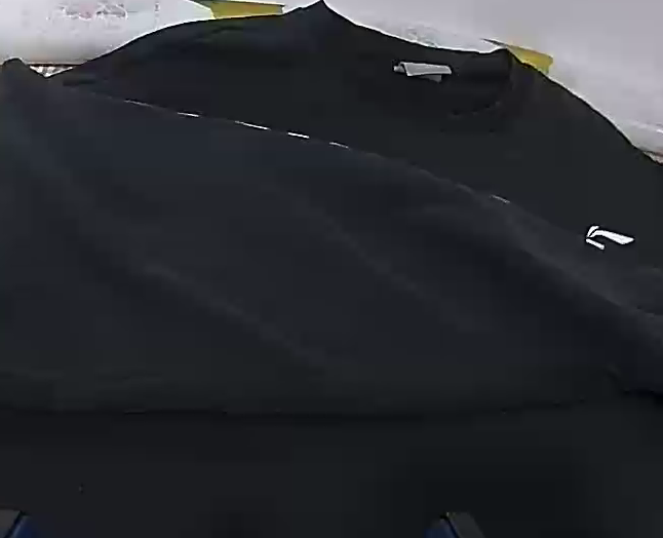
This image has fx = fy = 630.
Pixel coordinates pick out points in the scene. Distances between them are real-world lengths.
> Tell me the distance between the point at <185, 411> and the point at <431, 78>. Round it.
About 32 centimeters
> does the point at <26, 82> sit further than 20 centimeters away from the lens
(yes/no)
Yes
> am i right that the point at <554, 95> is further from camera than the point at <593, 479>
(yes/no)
Yes
